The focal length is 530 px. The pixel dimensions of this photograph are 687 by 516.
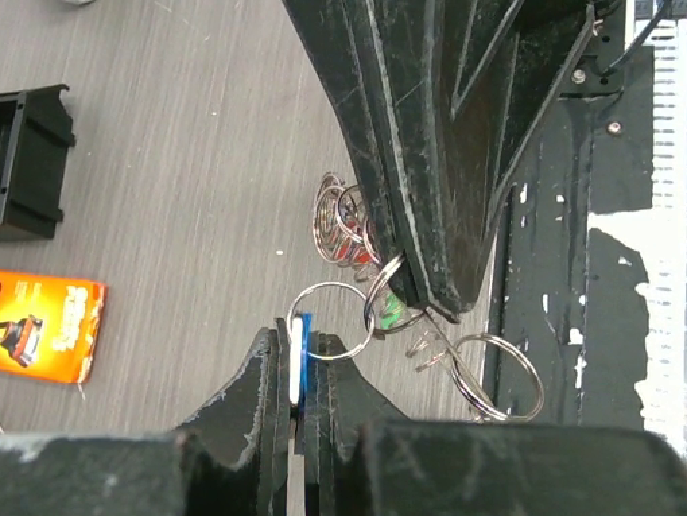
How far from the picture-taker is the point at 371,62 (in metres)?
0.097

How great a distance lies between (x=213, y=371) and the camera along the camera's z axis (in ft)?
1.559

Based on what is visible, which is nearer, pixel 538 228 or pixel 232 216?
pixel 538 228

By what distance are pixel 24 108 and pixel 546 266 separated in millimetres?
509

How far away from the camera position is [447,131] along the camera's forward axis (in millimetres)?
100

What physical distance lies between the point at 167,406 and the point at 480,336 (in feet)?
0.940

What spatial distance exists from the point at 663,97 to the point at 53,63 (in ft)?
2.109

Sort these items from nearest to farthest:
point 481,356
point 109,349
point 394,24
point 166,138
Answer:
point 394,24
point 481,356
point 109,349
point 166,138

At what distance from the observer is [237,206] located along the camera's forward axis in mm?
514

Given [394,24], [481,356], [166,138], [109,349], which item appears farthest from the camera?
[166,138]

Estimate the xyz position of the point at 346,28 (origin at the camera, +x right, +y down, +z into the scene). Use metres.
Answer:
(0.001, -0.042, 0.100)

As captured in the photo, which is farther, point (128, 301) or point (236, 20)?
point (236, 20)

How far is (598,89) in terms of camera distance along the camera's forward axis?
1.511 feet

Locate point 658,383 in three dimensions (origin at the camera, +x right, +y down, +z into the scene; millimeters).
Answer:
(232, 93, 398)

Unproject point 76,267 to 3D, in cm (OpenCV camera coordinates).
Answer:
(-28.0, 1.0, 53.7)

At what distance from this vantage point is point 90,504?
2.9 centimetres

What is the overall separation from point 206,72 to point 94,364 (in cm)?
32.6

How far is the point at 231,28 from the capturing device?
1.881ft

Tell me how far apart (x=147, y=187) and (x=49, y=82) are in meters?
0.212

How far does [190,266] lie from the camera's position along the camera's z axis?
1.668 ft

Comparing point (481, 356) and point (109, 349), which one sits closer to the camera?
point (481, 356)

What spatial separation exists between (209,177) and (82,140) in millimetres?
172

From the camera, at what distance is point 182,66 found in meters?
0.575
